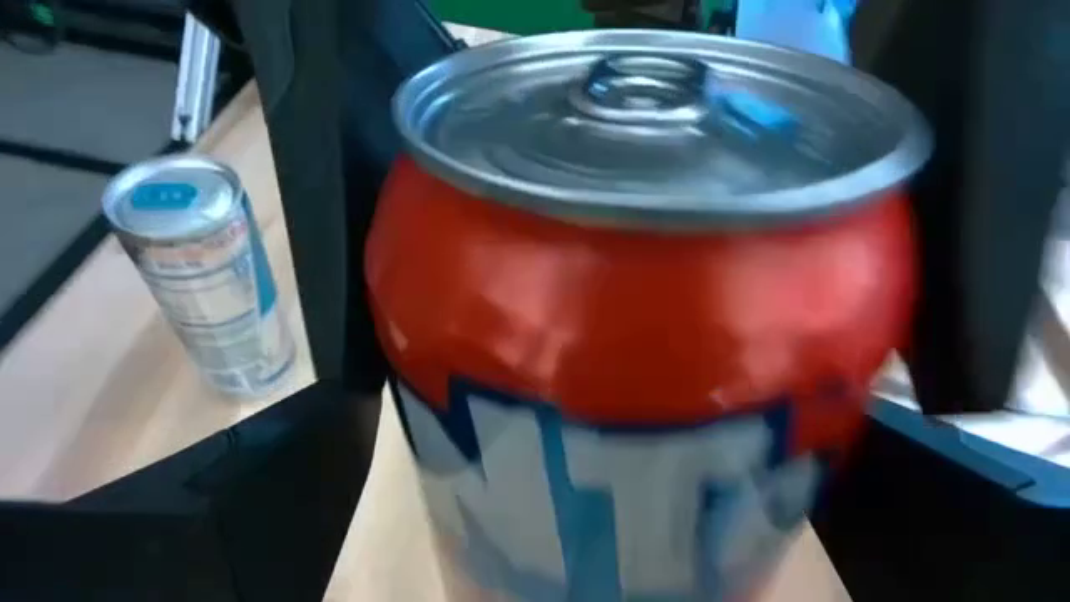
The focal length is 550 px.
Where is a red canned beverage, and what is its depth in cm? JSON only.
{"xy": [641, 266], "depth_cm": 4.9}
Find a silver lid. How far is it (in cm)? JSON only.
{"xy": [173, 194], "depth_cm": 22.7}
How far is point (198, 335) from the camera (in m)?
0.26
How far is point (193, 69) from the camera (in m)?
0.46
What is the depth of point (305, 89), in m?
0.07
